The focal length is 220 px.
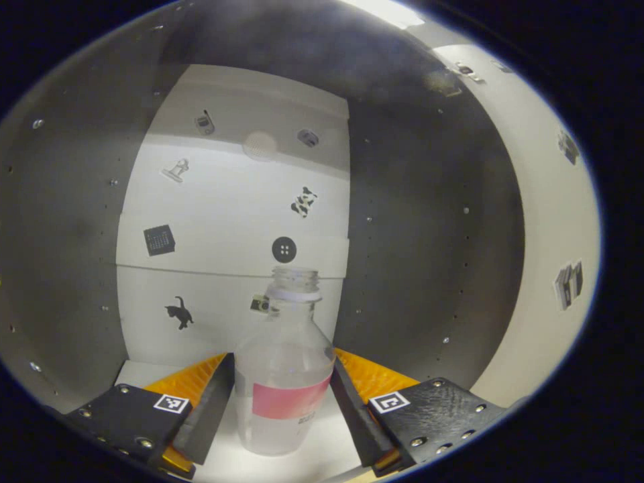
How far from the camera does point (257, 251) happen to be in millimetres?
292

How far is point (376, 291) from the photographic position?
0.308 metres

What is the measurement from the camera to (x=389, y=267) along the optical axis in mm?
296

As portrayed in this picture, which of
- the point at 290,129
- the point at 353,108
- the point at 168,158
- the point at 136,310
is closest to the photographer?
the point at 136,310

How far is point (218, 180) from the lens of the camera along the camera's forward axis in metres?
0.267

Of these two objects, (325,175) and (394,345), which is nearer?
(394,345)

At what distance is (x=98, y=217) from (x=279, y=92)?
15.74 inches

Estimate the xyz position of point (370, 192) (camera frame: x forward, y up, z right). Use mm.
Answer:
(345, 91, 84)

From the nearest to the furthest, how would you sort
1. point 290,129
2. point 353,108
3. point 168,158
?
point 168,158
point 290,129
point 353,108

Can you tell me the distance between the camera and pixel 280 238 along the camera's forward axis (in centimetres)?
31.1

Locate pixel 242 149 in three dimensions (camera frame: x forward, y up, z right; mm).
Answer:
(287, 163, -116)

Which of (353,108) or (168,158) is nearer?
(168,158)

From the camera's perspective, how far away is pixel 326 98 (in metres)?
0.383

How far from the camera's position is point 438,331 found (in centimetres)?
20.7

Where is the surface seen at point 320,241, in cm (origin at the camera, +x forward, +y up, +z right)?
(34.7, -0.1, -0.1)

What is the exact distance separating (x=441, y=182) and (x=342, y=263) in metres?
0.221

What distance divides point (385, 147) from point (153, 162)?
36.2 cm

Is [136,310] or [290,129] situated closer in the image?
[136,310]

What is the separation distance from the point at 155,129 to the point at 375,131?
372mm

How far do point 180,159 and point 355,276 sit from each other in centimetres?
34.5

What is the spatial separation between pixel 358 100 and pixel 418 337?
1.655 feet

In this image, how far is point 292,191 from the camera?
0.327 metres

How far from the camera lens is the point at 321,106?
0.375 m
